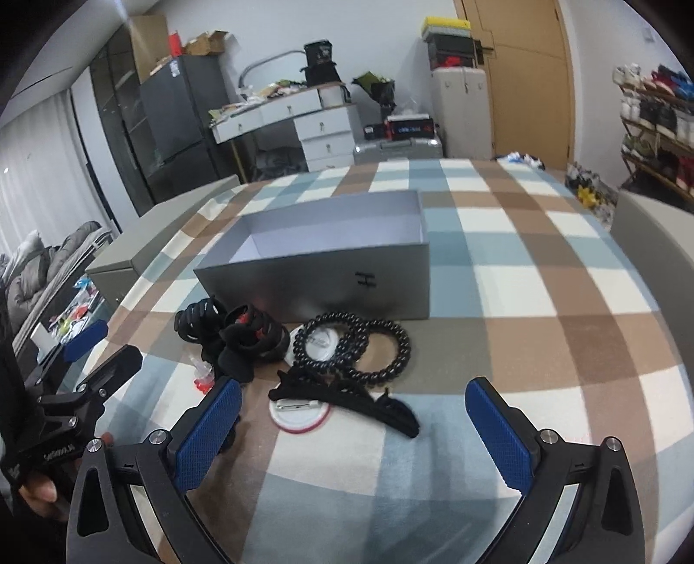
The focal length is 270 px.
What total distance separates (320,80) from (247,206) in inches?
52.90

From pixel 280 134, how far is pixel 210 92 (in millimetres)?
718

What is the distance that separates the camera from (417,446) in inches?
5.02

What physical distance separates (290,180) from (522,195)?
0.478m

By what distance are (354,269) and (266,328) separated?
0.070 meters

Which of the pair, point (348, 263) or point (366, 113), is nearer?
point (348, 263)

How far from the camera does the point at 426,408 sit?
0.143 m

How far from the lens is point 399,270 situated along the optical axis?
16.7 cm

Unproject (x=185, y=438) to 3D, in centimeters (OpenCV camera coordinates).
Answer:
(-5.2, 4.2, 6.2)

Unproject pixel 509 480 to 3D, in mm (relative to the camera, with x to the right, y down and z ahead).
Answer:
(49, 57, 60)

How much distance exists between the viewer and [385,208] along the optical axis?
0.776 feet

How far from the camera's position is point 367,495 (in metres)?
0.112

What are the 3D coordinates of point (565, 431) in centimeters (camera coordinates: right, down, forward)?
(12.2, 7.6, 10.6)

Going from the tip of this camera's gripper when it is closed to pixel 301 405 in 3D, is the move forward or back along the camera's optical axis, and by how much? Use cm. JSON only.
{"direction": "forward", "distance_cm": 2.6}

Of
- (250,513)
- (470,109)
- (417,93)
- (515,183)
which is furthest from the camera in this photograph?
(417,93)

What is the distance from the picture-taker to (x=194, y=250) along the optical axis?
0.384m

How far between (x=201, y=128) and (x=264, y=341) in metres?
2.017

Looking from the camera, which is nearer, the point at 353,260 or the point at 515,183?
the point at 353,260

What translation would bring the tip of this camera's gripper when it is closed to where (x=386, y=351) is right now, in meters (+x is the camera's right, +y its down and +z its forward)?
(0.020, -0.003, 0.050)

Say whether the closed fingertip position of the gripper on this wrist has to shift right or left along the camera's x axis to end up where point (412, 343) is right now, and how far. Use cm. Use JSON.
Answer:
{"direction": "right", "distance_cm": 3.8}

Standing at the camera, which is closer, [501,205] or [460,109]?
[501,205]

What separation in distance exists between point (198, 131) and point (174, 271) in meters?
1.753

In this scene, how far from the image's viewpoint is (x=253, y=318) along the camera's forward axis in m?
0.166

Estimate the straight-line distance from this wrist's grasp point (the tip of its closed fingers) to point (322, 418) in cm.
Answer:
4.4

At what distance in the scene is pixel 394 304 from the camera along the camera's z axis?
185 mm

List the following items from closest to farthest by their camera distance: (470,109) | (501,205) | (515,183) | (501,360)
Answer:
(501,360) < (501,205) < (515,183) < (470,109)

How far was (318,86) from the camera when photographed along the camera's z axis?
1.180m
